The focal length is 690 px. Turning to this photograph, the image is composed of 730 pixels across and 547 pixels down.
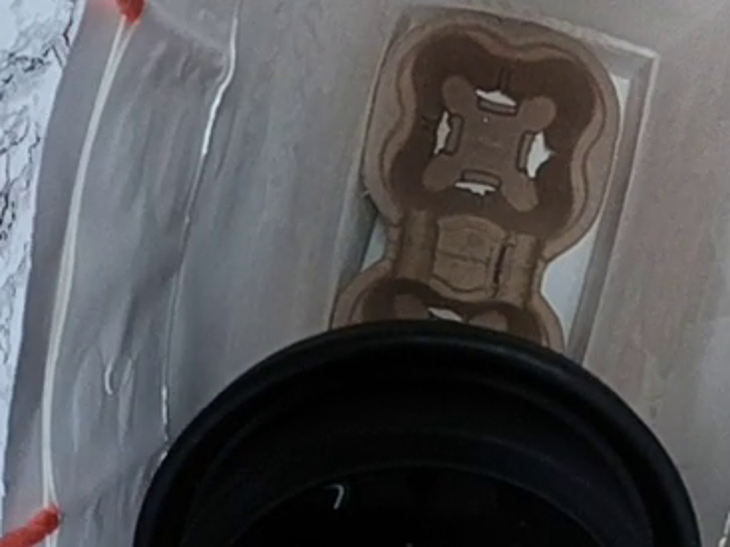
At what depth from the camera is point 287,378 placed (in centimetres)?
9.0

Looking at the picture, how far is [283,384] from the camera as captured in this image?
3.55 inches

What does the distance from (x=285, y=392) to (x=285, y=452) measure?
0.037 ft

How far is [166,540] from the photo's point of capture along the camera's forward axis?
0.091 meters

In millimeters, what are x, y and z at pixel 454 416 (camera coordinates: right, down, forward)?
(11, 17, 82)

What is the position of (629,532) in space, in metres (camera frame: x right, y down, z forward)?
(0.033, 0.032, 0.077)

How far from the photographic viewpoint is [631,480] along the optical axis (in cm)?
8.8

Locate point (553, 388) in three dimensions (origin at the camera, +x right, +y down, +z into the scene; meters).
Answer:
(0.025, 0.015, 0.088)

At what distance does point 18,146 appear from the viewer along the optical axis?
0.842 ft

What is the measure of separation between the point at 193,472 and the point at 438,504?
0.114 ft

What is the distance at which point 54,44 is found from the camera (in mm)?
254

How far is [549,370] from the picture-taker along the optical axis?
8.8 centimetres

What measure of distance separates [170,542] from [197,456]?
0.014 metres

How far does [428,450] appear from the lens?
7.9 cm

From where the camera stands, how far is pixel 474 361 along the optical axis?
0.088 m
